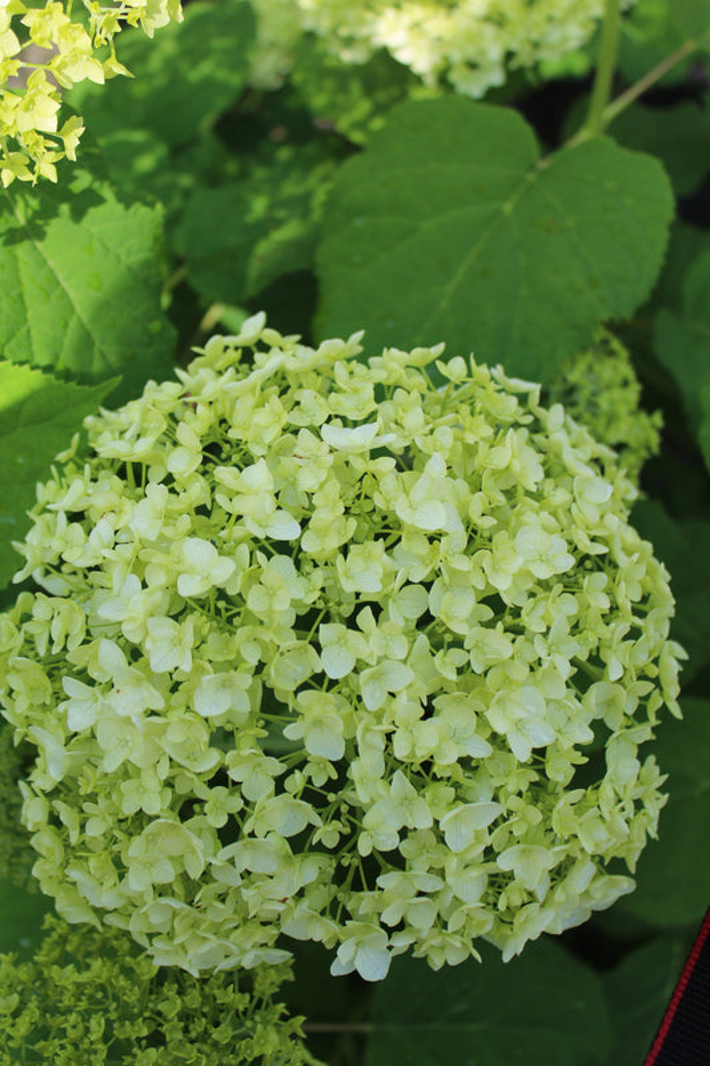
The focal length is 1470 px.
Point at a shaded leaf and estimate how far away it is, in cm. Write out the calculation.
Position in the image: (488, 236)
Opposite edges: (323, 239), (666, 233)
Apparent size = sqrt((666 - 323)**2 + (239 - 233)**2) = 343 px
Physical size ~ 10.4 cm
Distance from the camera = focal length * physical size / apparent size = 1470 * 10.4 / 343 = 44.6 cm
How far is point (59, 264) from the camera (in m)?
0.40
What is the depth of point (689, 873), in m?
0.43
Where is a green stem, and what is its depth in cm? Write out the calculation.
Position in the image: (633, 93)
Opposite edges: (566, 147), (694, 41)
Apparent size = sqrt((694 - 566)**2 + (147 - 41)**2) = 166 px
Physical size ~ 6.1 cm
Distance from the camera = focal length * physical size / apparent size = 1470 * 6.1 / 166 = 54.0 cm
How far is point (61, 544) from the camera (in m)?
0.35
